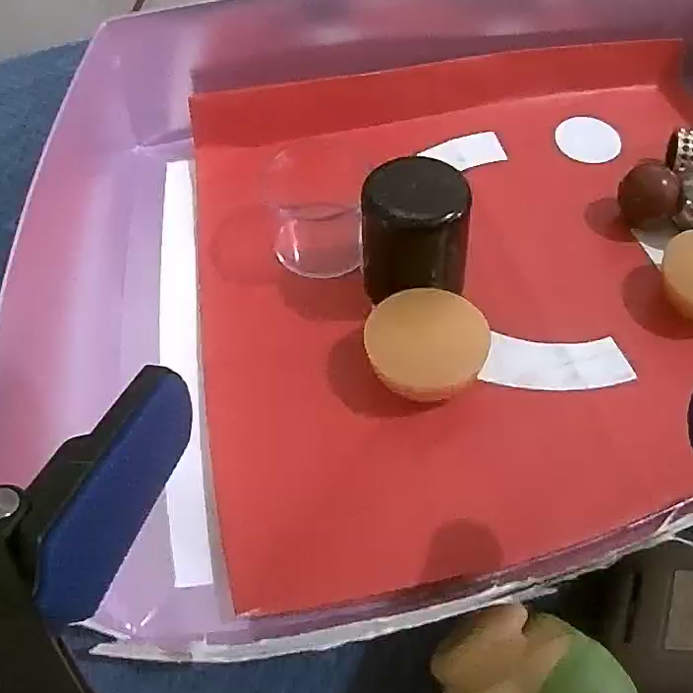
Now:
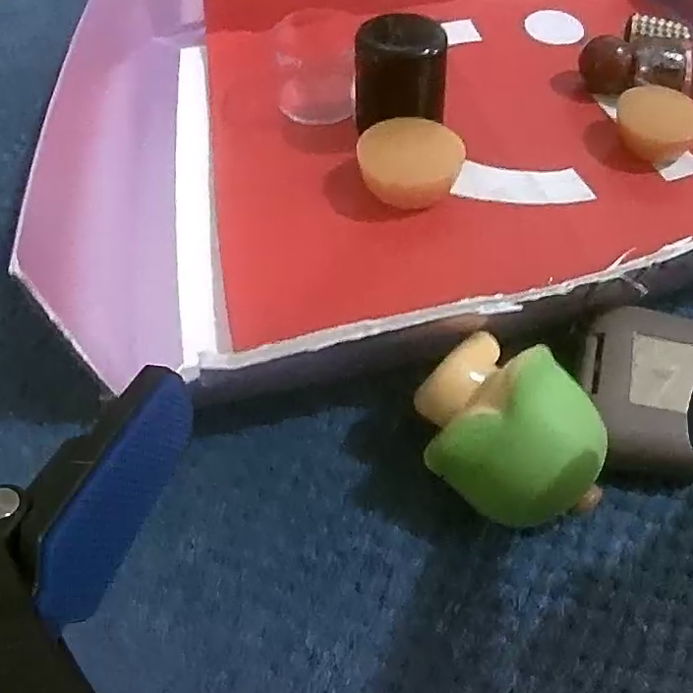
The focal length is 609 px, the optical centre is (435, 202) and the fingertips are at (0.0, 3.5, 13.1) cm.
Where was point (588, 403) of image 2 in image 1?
[620, 673]
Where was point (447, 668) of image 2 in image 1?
out of view
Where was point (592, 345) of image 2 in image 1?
[627, 588]
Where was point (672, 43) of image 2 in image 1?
out of view
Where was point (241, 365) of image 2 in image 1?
[238, 658]
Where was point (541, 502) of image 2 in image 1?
out of view
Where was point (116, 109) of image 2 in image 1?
[94, 238]
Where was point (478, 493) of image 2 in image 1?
out of view
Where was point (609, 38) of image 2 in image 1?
[653, 166]
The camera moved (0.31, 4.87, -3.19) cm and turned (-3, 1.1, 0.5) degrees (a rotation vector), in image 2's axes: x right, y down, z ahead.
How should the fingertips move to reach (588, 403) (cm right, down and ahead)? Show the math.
In image 1: (620, 673)
Lens distortion: too large to triangulate
Depth ~ 13.2 cm
Right of the camera ~ 3.5 cm
Down from the camera ~ 4.6 cm
Offset = (right, down, depth) - fingertips = (3.5, 4.6, 13.2) - (0.0, 3.5, 13.1) = (3.5, 1.1, 0.1) cm
Between the fingers? maybe
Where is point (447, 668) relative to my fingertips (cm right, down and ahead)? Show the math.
In image 1: out of view, so can't triangulate
Depth ~ 11.2 cm
Right of the camera ~ 0.3 cm
Down from the camera ~ 11.0 cm
Offset = (right, down, depth) - fingertips = (0.3, 11.0, 11.2) - (0.0, 3.5, 13.1) = (0.3, 7.5, -1.9) cm
Between the fingers? no
